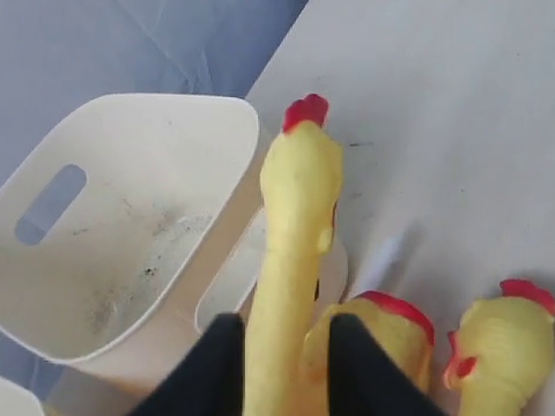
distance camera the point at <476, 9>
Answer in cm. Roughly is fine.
It's about 52 cm away.
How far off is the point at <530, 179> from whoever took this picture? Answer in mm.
I'd estimate 380 mm.
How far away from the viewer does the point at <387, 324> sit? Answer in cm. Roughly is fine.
Maybe 29 cm.
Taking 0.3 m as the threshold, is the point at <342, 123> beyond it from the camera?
Yes.
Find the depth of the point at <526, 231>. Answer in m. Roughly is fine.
Roughly 0.36 m.
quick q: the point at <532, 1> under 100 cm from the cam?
Yes.
